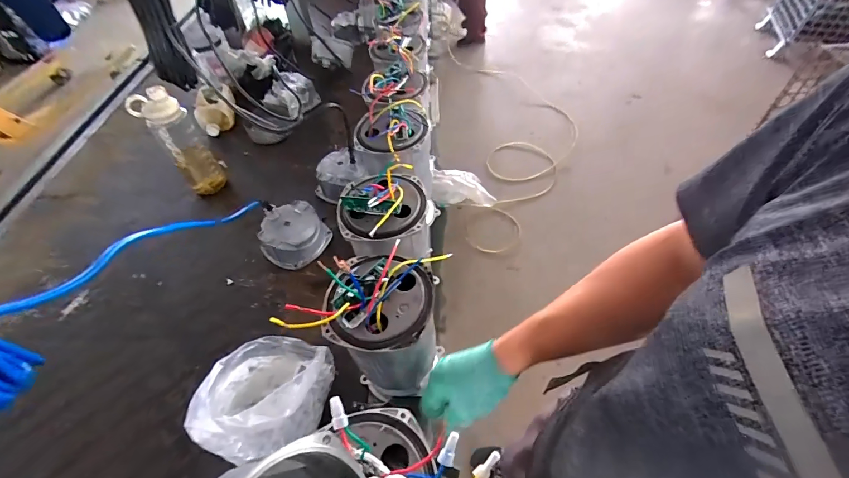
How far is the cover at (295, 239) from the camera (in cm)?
80.1
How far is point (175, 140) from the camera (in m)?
0.843
